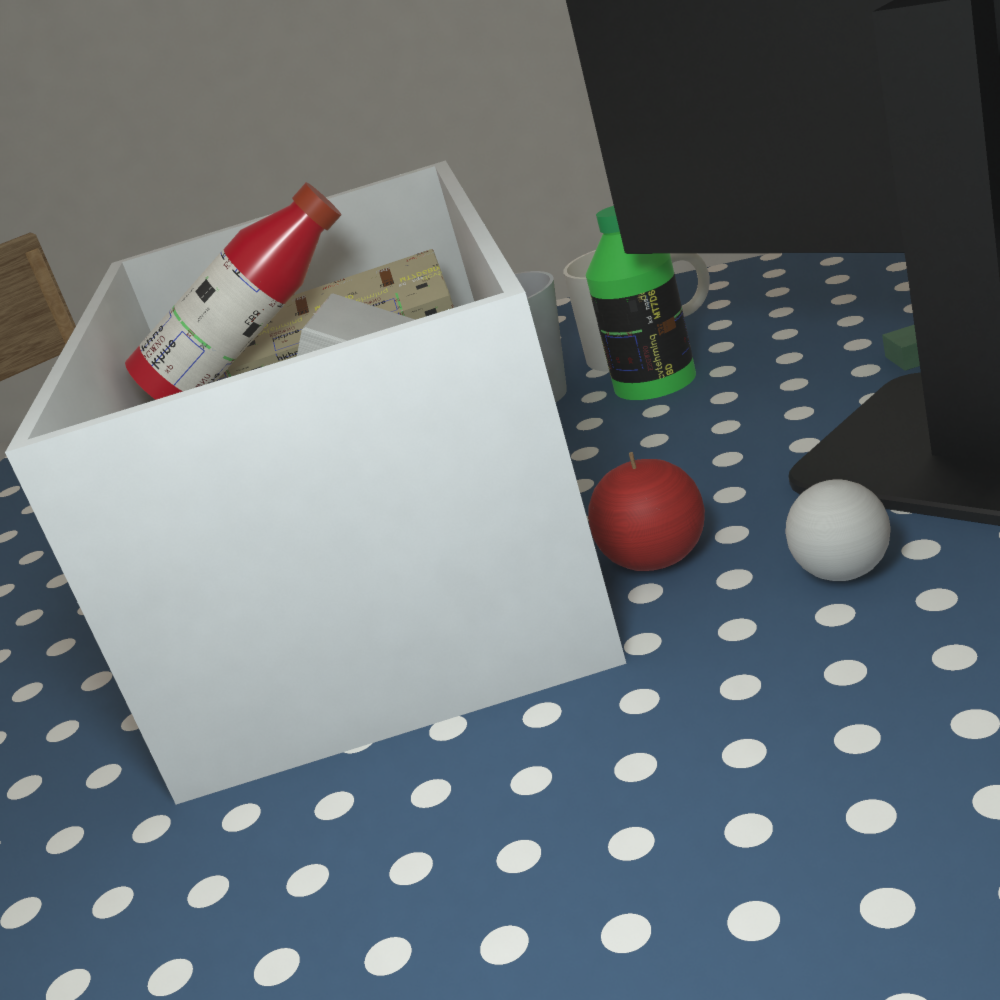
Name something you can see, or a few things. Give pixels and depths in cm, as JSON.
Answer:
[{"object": "ball", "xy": [838, 530], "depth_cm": 69.3}]

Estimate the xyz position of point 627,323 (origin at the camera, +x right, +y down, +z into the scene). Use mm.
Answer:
(99, -137, 1000)

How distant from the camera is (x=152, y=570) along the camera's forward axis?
649 millimetres

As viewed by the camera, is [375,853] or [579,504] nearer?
[375,853]

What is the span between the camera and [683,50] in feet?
2.664

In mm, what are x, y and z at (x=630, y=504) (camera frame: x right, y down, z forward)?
(77, 3, 756)

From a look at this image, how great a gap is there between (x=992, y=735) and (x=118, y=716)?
51.6 cm

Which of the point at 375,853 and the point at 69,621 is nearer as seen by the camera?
the point at 375,853

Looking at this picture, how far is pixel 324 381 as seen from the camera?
24.48 inches

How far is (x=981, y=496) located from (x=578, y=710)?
271 mm

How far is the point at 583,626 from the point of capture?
69.8cm

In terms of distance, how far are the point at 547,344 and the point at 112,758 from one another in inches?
18.87

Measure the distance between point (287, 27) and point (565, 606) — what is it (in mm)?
3221

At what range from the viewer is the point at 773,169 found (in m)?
0.811

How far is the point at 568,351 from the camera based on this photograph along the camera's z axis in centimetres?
117.3

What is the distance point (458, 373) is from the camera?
63.0cm

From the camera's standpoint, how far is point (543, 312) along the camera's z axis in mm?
1034

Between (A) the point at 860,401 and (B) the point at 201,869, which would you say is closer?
(B) the point at 201,869
